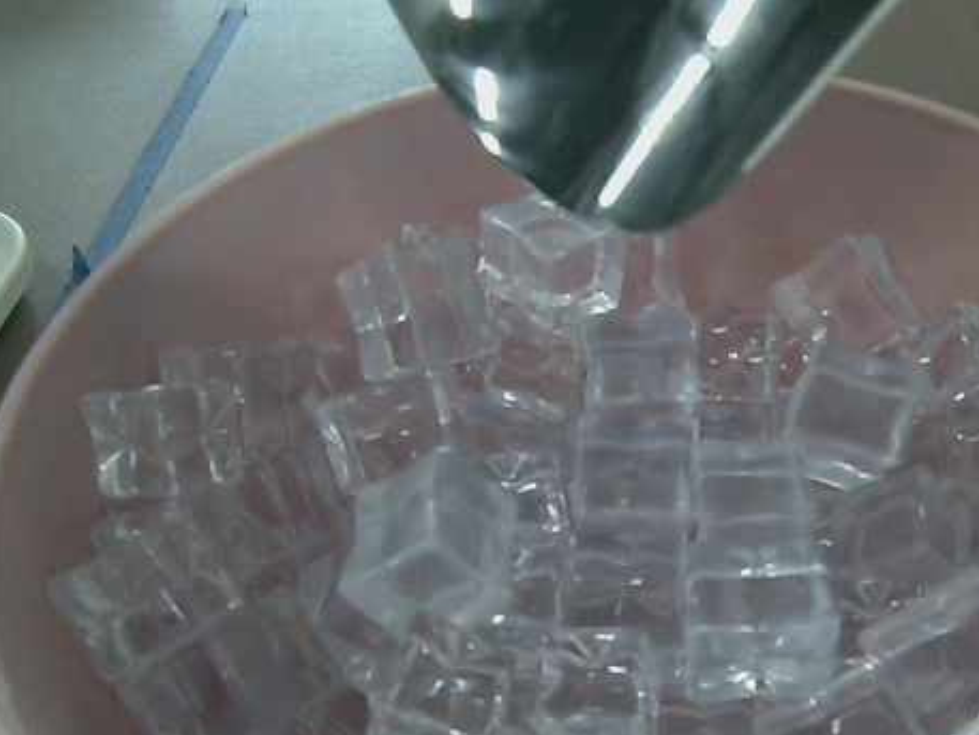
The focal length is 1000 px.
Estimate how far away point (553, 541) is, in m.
0.18
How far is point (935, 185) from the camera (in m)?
0.21
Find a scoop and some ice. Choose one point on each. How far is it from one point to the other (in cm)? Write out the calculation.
Scoop: at (630, 106), depth: about 10.9 cm
Ice: at (435, 521), depth: about 16.2 cm
Offset across the image: about 5.5 cm
Depth offset = 16.2 - 10.9 = 5.3 cm
Distance = sqrt(offset across the image^2 + depth offset^2) = sqrt(5.5^2 + 5.3^2) = 7.6 cm
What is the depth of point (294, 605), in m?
0.17
